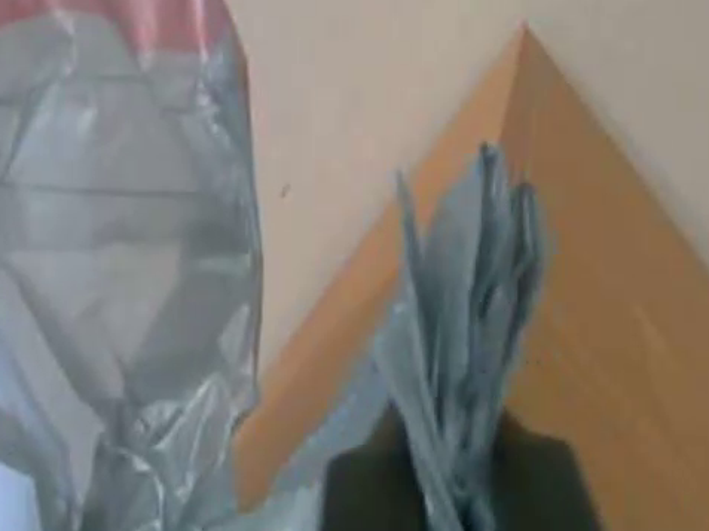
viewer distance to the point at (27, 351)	6 in.
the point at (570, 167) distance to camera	12 in.
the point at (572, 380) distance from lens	8 in.
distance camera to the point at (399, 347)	5 in.
